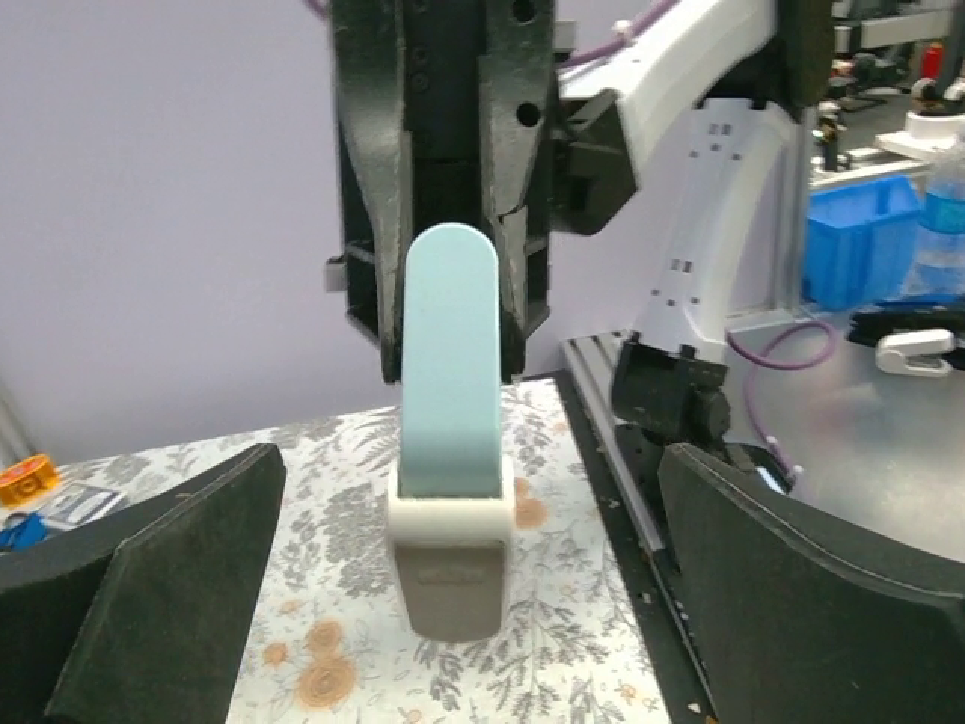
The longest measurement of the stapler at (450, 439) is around 105 mm.
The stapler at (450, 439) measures 22 mm across.
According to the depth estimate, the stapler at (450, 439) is 137 mm from the camera.
